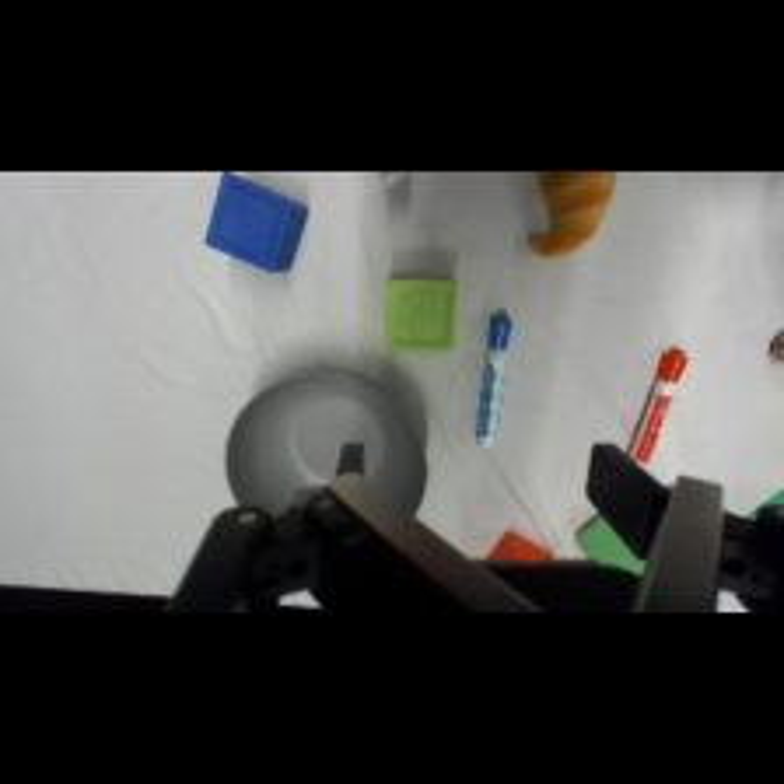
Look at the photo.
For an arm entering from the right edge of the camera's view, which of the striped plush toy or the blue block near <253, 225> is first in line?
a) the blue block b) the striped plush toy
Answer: b
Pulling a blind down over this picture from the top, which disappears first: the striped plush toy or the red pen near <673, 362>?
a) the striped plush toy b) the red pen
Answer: a
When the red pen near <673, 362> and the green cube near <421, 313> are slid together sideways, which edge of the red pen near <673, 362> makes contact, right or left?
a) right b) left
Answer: b
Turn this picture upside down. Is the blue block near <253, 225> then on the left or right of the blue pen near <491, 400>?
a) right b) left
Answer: a
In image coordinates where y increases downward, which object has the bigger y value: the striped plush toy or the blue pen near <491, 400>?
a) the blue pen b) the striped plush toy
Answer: a
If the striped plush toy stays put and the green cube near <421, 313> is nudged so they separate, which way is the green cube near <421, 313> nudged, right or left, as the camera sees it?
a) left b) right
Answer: a
